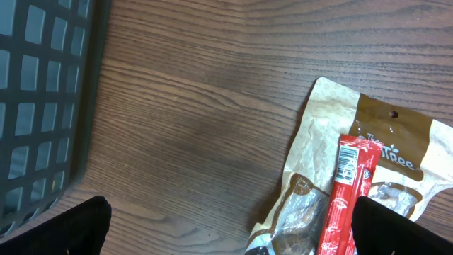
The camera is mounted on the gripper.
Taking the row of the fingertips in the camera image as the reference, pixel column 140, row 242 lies below it.
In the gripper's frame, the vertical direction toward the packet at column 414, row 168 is down.
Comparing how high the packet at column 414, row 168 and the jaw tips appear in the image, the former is higher.
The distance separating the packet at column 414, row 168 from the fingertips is 20 cm.
